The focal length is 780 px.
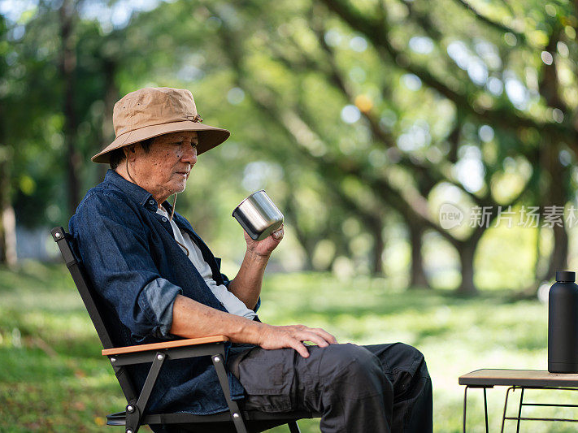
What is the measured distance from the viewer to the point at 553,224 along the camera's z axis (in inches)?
725

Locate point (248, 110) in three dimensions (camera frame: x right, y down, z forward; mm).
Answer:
(-1314, -3417, 25135)

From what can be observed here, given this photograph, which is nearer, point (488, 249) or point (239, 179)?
point (239, 179)

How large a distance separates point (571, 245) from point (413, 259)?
8505 millimetres

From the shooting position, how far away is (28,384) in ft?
22.2

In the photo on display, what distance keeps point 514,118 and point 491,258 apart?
35.2 m

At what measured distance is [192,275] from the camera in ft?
10.2

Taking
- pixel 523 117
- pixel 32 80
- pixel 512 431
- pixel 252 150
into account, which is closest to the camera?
pixel 512 431

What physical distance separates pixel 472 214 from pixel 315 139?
5366mm

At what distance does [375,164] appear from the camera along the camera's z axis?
22.7 m

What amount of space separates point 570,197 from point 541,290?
229 centimetres

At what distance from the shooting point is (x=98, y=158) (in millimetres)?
3349

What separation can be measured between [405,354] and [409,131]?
22.0m

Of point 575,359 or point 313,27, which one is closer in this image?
point 575,359

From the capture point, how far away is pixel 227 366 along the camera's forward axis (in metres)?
2.81

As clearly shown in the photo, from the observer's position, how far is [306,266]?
45.2 m

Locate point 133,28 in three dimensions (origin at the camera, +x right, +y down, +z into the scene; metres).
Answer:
(-3.30, -3.99, 16.54)

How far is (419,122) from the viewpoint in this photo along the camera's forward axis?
24.8 m

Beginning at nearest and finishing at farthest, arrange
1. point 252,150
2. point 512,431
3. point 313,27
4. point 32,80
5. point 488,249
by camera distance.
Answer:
1. point 512,431
2. point 32,80
3. point 313,27
4. point 252,150
5. point 488,249

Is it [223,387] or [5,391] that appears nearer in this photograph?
[223,387]

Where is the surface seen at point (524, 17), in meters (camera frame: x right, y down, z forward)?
(2.71, -2.29, 8.92)

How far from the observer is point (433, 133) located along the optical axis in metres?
24.8

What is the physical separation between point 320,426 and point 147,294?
76 centimetres
